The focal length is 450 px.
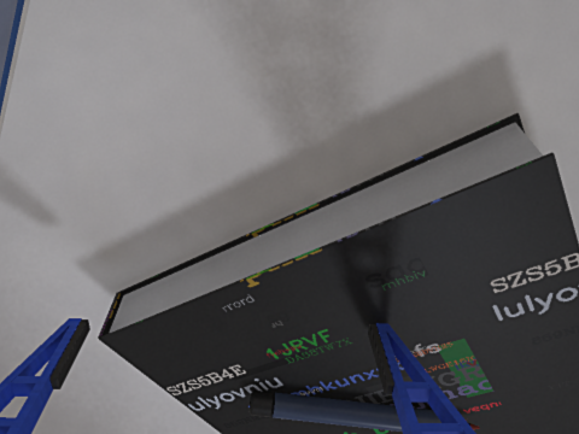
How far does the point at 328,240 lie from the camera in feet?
0.452

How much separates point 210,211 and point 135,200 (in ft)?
0.084

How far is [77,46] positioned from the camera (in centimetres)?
12.0

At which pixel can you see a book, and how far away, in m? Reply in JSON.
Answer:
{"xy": [403, 264], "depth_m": 0.137}

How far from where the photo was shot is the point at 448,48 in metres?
0.121

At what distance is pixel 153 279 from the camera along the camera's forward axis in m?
0.174

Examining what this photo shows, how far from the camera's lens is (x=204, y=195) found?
151 millimetres

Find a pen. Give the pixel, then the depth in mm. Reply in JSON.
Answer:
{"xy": [333, 411], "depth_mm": 176}

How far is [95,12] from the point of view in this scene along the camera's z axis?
0.378 feet

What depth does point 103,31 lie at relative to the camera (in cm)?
11.8

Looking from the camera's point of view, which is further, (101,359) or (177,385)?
(101,359)

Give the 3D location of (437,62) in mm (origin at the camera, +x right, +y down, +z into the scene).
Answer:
(39, -41, 123)

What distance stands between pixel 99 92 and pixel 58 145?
2.5 cm

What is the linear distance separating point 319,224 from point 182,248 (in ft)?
0.175

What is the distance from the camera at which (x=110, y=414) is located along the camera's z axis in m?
0.240

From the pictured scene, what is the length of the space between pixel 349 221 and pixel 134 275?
0.089 meters

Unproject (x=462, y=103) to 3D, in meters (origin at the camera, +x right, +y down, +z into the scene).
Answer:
(0.048, -0.032, 0.130)

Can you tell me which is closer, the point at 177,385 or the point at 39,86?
the point at 39,86
